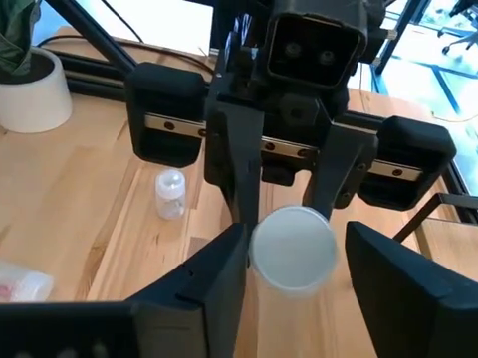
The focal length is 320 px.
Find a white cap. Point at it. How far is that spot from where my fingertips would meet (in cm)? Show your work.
Where the fingertips would meet: at (303, 235), depth ≈ 10.9 cm
White cap: at (292, 249), depth ≈ 10.4 cm
Forward = object depth − fingertip depth = 10.4 − 10.9 = -0.5 cm
Right of the fingertips ≈ -0.4 cm
Down from the fingertips ≈ 0.4 cm
Distance = √(forward² + right² + down²) = √((-0.5)² + (-0.4)² + 0.4²) = 0.8 cm
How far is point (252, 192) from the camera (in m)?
0.15
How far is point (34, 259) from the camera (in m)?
0.33
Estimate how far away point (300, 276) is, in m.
0.10
